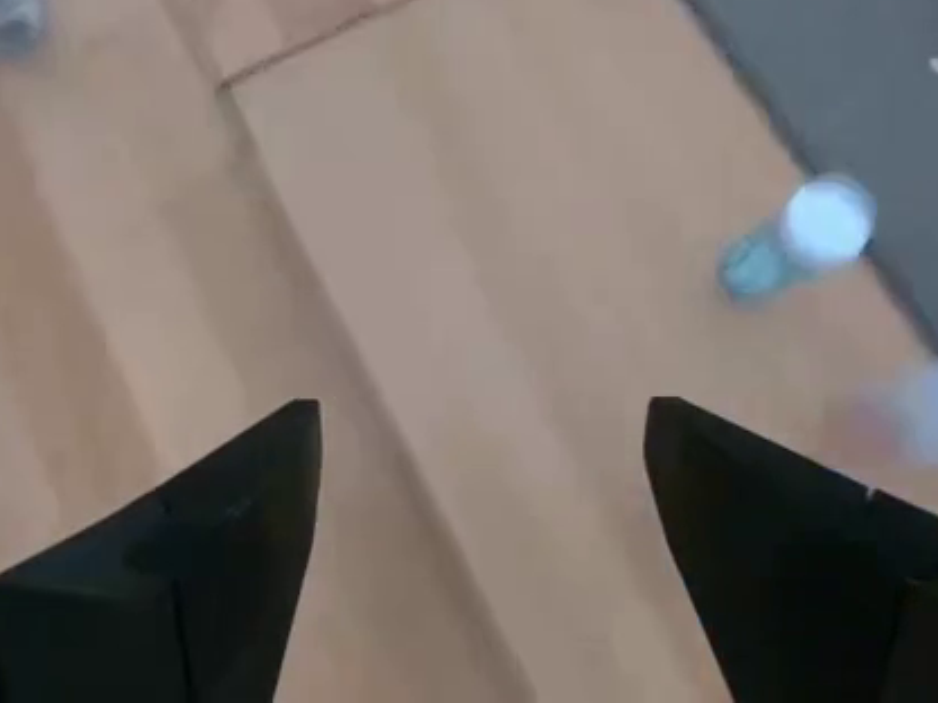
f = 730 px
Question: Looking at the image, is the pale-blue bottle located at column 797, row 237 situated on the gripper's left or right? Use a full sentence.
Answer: With the gripper as reference, the pale-blue bottle located at column 797, row 237 sits to the right.

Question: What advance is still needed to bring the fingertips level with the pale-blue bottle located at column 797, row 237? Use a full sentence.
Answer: Measured along the approach axis, the fingertips are short of the pale-blue bottle located at column 797, row 237 by 12 cm.

